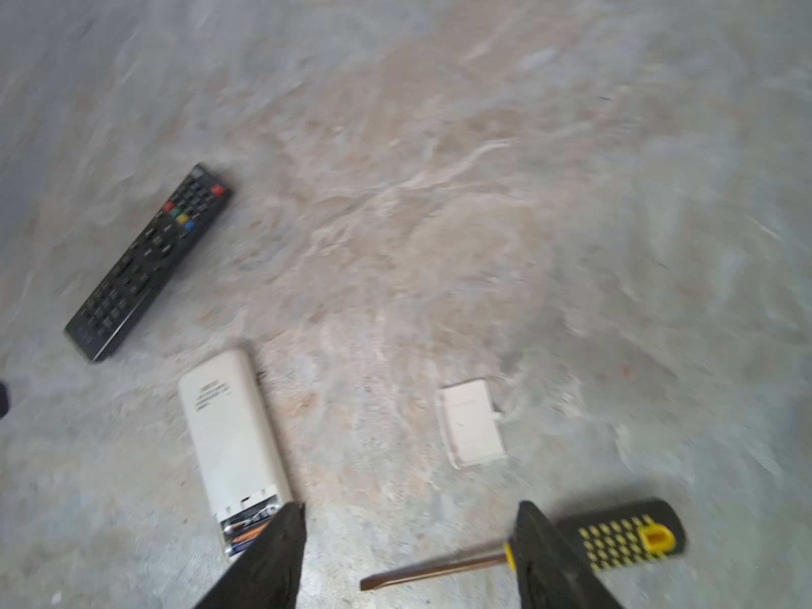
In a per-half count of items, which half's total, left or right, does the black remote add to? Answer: left
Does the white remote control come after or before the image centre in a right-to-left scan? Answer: after
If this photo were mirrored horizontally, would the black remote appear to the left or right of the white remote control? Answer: right
